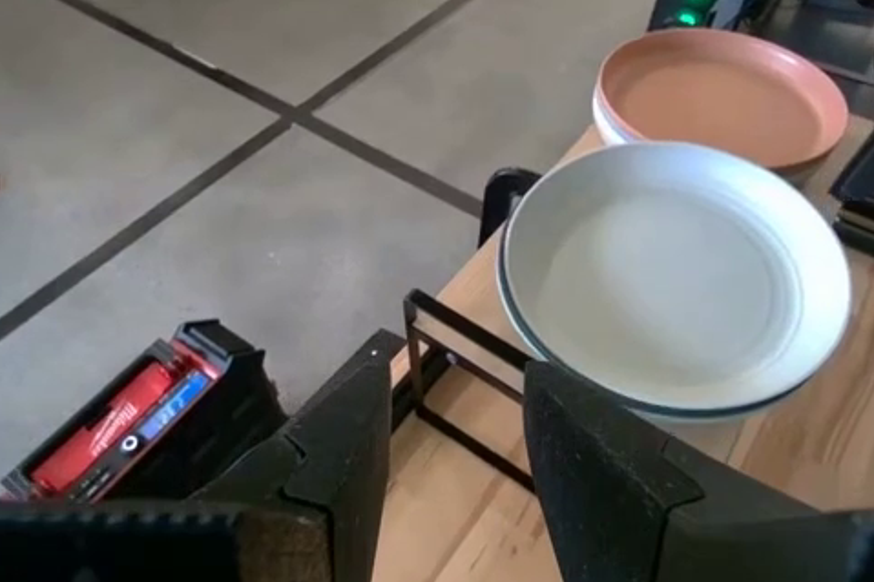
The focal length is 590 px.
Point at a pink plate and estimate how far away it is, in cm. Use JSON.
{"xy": [721, 99], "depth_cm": 49.6}
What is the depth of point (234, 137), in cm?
218.0
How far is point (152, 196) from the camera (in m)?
2.002
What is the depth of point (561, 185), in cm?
39.9
